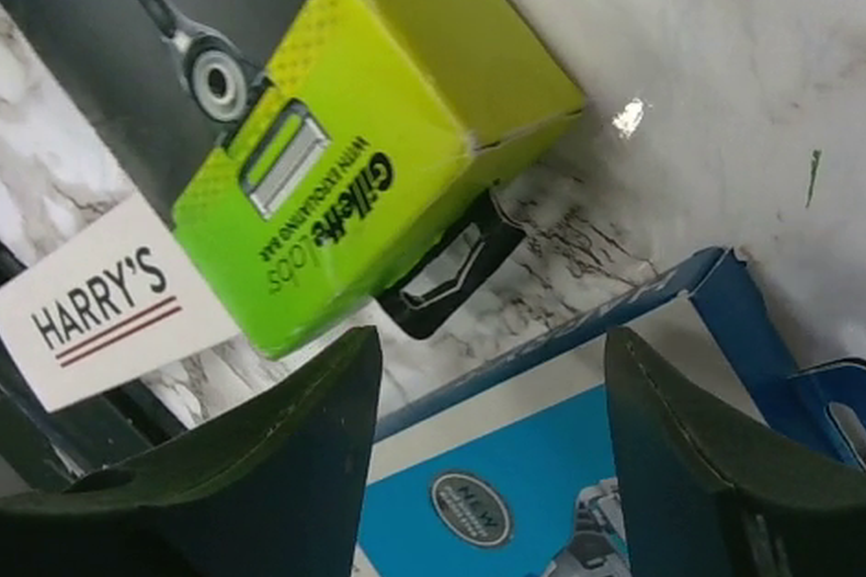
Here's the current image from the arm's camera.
Tell me whether the box @ [304, 70] sits left of the fingers. Reply YES or NO. YES
How far past the fingertips, in the pointing direction, is the box @ [304, 70], in centimeters? Tell me briefly. Roughly 4.9 cm ahead of the tips.
